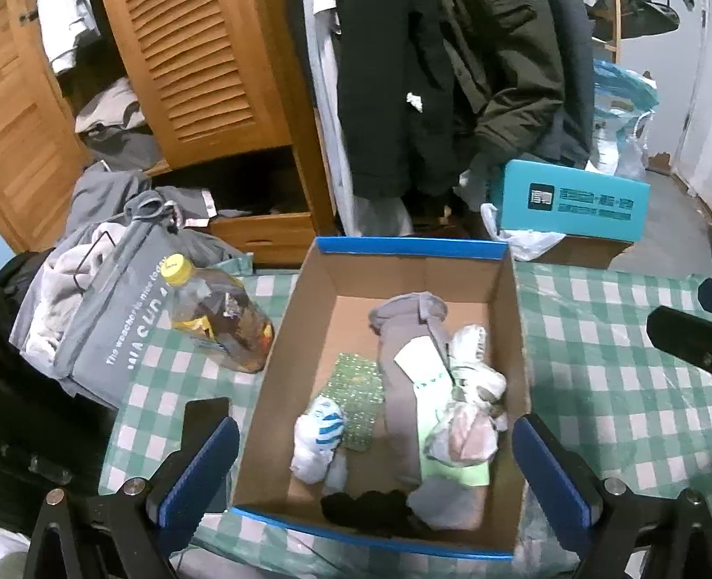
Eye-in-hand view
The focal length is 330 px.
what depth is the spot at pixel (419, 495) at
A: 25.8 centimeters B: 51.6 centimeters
A
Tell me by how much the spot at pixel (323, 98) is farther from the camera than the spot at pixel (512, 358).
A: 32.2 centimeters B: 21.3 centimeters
A
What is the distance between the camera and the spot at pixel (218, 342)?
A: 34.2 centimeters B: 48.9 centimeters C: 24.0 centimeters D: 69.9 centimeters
A
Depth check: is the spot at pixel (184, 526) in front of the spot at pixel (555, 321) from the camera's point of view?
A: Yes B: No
A
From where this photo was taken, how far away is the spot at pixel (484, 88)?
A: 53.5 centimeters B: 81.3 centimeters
A
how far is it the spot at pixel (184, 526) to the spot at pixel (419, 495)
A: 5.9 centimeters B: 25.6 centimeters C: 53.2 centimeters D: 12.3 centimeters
B
